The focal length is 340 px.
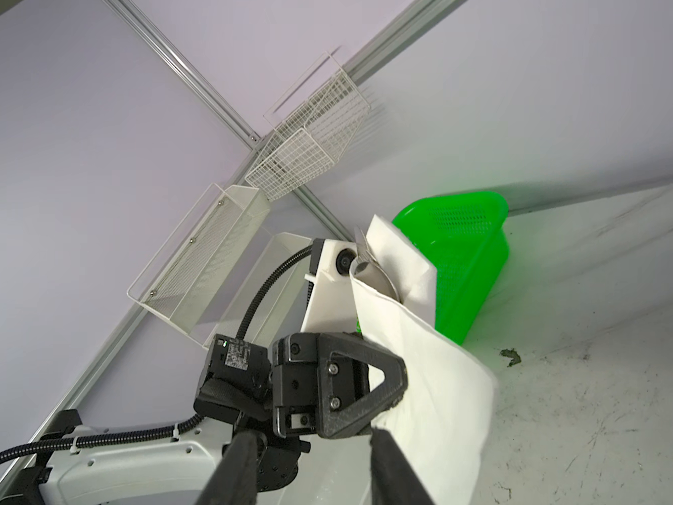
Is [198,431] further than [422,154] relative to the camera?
No

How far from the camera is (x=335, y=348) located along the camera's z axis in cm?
23.7

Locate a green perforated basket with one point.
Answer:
(469, 254)

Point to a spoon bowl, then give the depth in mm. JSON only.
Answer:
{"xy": [375, 274], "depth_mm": 227}

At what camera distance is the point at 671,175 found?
53.9 cm

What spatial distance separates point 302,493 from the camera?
0.563 meters

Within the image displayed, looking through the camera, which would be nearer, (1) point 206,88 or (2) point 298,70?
(2) point 298,70

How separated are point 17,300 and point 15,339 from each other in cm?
6.9

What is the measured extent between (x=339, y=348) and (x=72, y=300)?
67.2 centimetres

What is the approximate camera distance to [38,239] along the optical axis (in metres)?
0.620

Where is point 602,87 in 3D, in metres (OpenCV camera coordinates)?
(0.356, -0.209, 0.493)

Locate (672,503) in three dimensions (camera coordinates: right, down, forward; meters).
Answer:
(0.301, 0.212, 0.334)

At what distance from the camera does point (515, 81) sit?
53.5 cm

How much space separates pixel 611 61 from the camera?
468 millimetres

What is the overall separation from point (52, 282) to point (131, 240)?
6.39 inches

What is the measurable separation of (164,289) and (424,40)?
66.9 cm

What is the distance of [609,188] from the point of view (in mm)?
594

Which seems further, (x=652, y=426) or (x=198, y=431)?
(x=652, y=426)

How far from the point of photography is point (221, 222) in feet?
2.627
